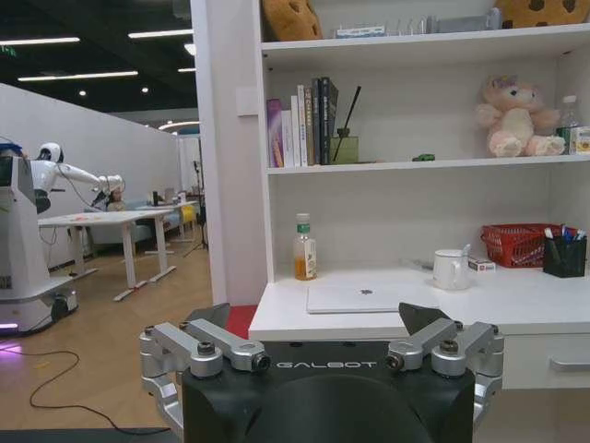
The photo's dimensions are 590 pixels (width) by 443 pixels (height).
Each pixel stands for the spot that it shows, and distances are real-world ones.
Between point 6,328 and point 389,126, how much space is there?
2.977 metres

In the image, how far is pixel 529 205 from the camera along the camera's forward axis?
1279 mm

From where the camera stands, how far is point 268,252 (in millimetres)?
1099

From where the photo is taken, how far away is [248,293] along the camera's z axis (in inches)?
54.20

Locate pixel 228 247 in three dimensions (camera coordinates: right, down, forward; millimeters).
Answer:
(-255, 78, 1355)

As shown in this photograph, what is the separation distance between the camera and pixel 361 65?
1.191 metres

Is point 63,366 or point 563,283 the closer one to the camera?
point 563,283

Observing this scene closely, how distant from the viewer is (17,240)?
252.7 centimetres

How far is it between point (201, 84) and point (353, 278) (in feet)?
2.754

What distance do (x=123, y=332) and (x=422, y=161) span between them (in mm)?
2436

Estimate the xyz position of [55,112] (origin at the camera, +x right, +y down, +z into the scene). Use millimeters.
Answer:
(-2979, -1418, 4453)

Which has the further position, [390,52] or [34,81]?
[34,81]

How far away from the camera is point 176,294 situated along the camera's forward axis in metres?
3.423

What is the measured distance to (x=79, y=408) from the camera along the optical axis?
1.771 m

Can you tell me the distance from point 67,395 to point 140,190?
4.658 m

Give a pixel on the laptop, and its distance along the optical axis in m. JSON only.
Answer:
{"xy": [354, 297], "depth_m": 0.927}

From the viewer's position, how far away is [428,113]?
1247mm

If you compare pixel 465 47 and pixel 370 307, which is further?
pixel 465 47
